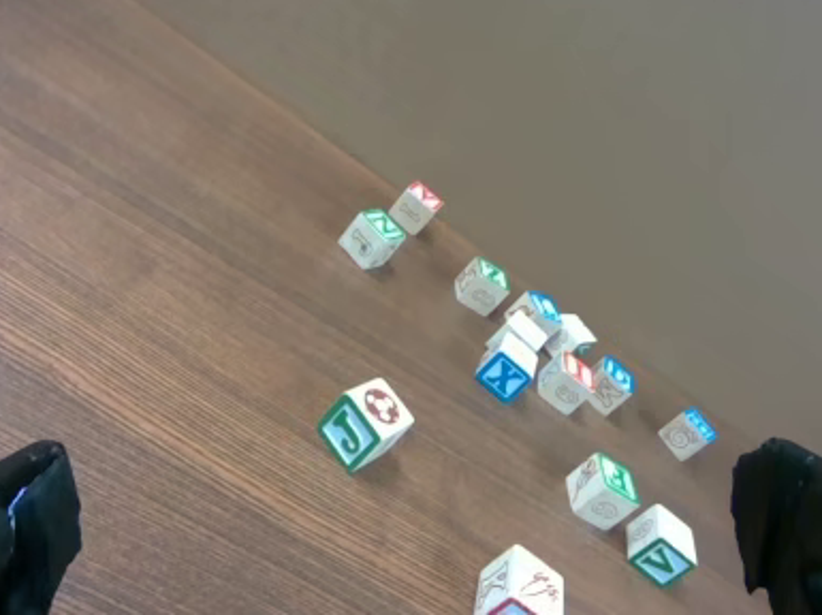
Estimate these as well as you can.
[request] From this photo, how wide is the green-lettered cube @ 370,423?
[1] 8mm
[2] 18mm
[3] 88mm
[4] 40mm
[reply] 4
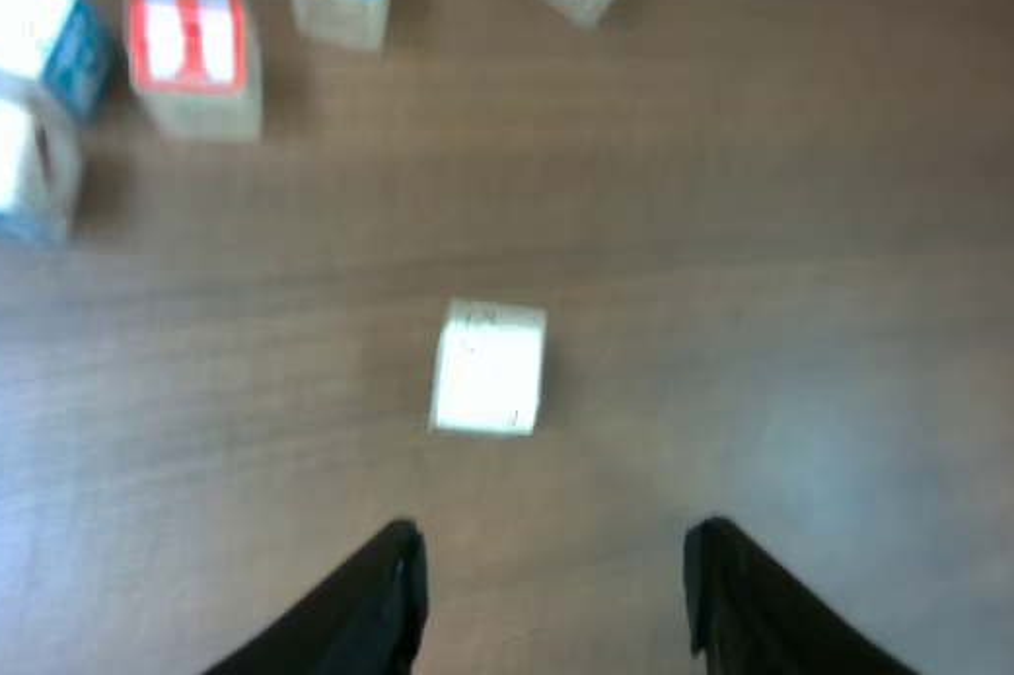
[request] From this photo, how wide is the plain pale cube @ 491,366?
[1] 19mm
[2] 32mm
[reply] 2
